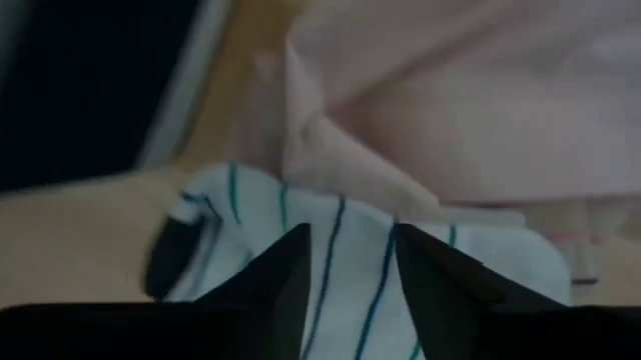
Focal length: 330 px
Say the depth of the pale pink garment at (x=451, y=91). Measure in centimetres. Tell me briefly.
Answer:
About 12.9 centimetres from the camera.
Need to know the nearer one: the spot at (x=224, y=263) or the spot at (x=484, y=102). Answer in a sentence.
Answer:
The spot at (x=484, y=102) is nearer.
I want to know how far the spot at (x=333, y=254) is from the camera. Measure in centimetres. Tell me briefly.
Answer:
Depth: 13.3 centimetres.
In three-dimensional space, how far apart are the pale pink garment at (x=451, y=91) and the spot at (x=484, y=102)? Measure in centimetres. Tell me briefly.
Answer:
Roughly 1.3 centimetres.
